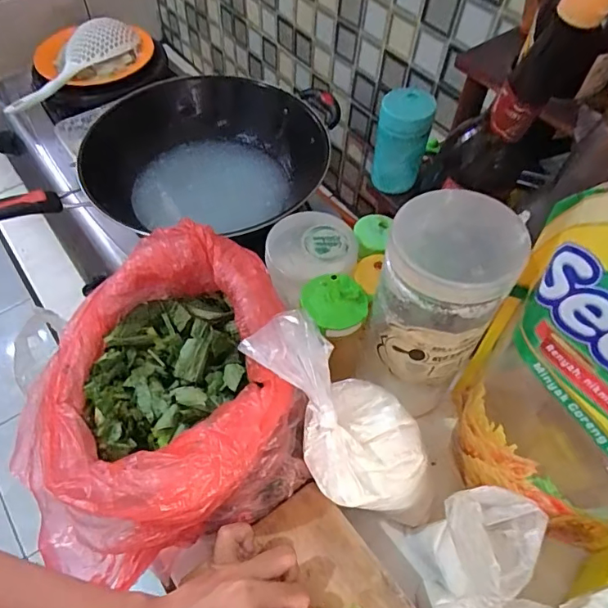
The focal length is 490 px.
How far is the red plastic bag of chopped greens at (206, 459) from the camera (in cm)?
40.4
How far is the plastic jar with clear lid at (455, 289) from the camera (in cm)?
38.3
